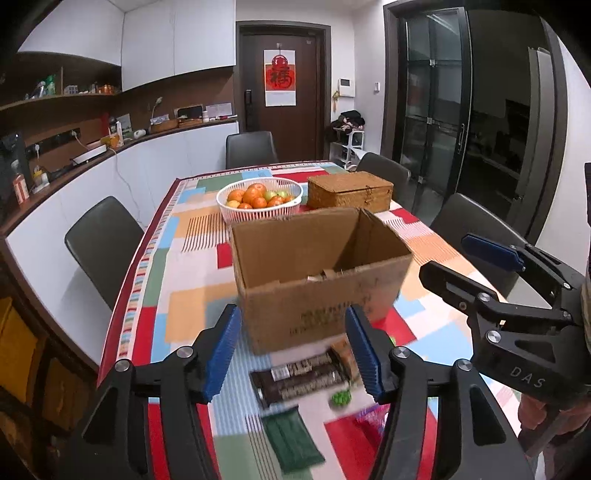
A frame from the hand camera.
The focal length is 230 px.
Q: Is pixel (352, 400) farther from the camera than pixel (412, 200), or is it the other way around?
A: Pixel (412, 200)
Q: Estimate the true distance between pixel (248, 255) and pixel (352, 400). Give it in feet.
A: About 0.9 feet
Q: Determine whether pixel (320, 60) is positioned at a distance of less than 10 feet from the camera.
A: Yes
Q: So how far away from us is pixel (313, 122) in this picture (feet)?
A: About 7.3 feet
